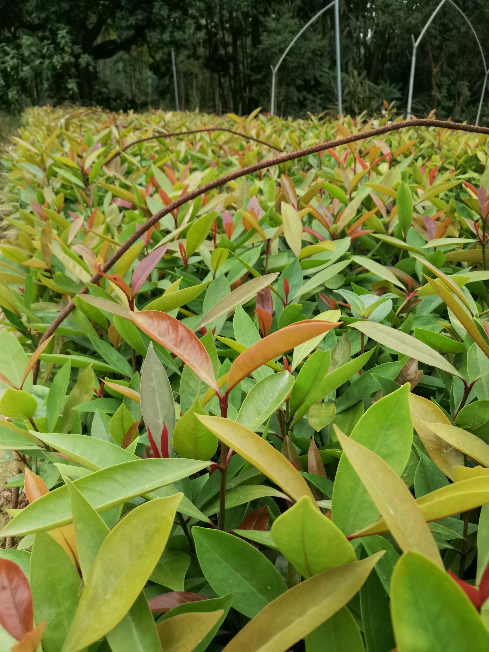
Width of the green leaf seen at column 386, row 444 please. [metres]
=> 0.037
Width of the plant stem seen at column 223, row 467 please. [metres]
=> 0.004
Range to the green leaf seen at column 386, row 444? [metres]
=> 0.366
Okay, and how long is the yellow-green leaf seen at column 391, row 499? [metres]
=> 0.086
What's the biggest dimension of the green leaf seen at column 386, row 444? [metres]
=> 0.098
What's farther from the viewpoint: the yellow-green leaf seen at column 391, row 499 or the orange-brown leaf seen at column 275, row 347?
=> orange-brown leaf
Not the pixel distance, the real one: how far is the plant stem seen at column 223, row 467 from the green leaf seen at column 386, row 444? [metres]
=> 0.107
